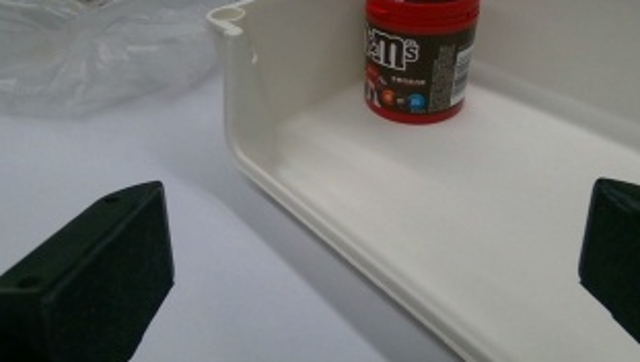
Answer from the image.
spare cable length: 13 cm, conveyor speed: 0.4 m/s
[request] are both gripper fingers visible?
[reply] Yes, one shows on each side of the image.
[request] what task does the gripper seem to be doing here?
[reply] Probably picking up or placing a jar
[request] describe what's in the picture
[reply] A red and brown M&M's container stands in a white tray on a white surface, with clear crumpled plastic at the upper left and two dark gripper fingers at the sides.
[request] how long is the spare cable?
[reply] The spare cable is 13 cm long.
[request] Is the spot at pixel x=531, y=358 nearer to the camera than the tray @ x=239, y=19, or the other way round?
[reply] The spot at pixel x=531, y=358.
